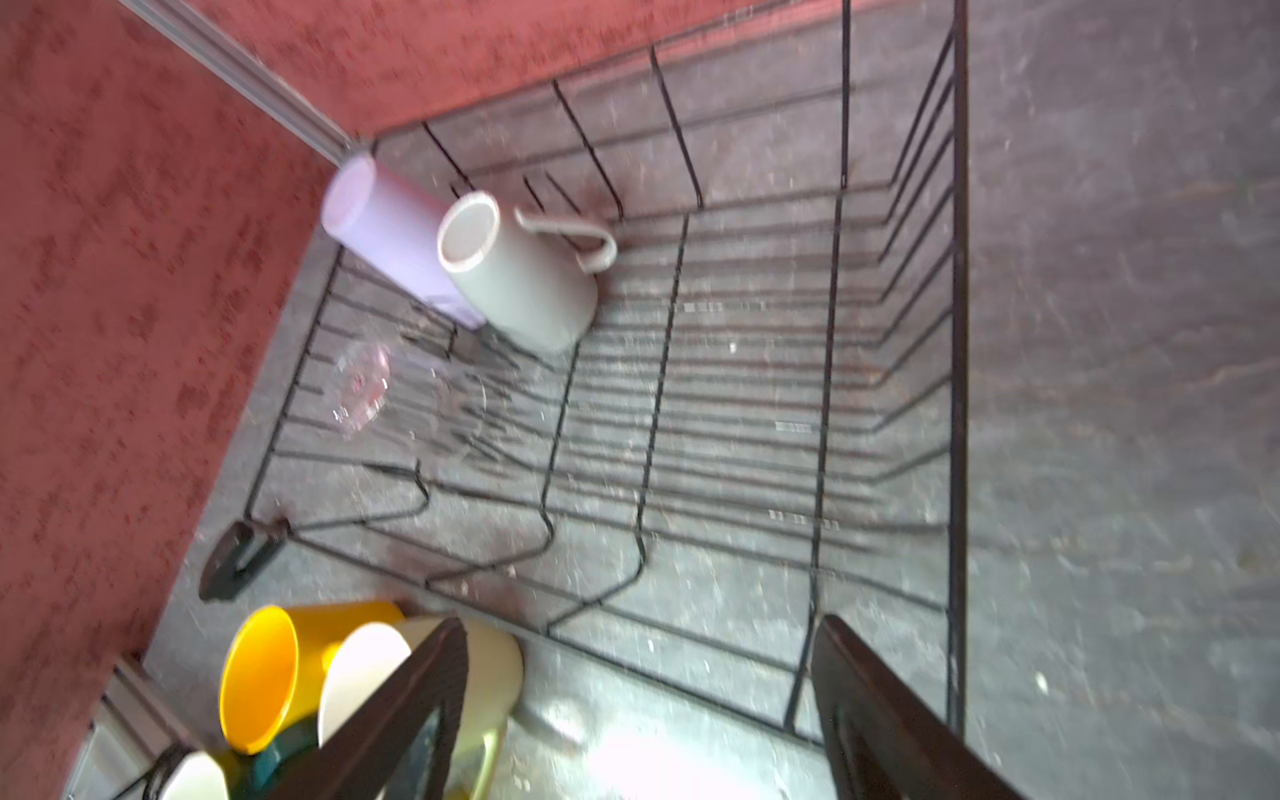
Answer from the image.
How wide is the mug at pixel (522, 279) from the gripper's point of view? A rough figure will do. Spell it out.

eight centimetres

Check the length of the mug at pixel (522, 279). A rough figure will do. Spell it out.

twelve centimetres

